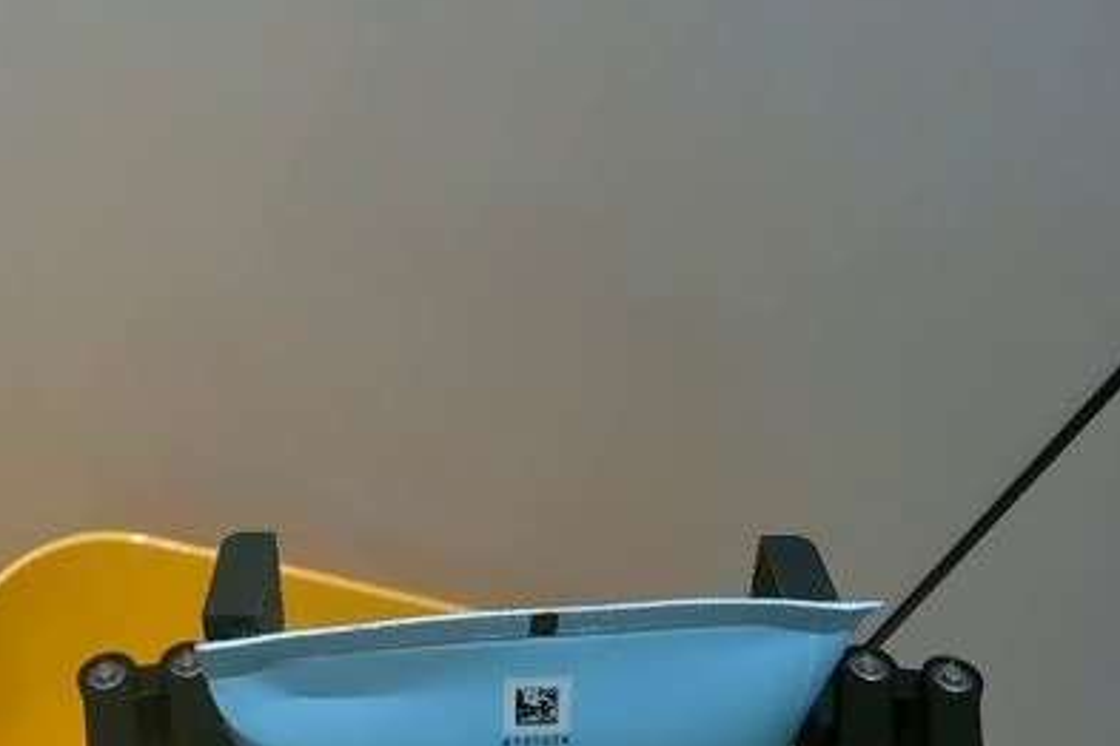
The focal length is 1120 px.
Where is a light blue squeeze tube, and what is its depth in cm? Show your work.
Pixel: (662, 704)
Edges: (229, 728), (807, 707)
Apparent size = √((807 - 229)² + (728 - 707)²) = 578 px
Physical size ≈ 7.1 cm
Depth = focal length × physical size / apparent size = 1120 × 7.1 / 578 = 13.8 cm
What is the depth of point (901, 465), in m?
0.261
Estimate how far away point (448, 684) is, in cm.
12.7
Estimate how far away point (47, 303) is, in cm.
26.7
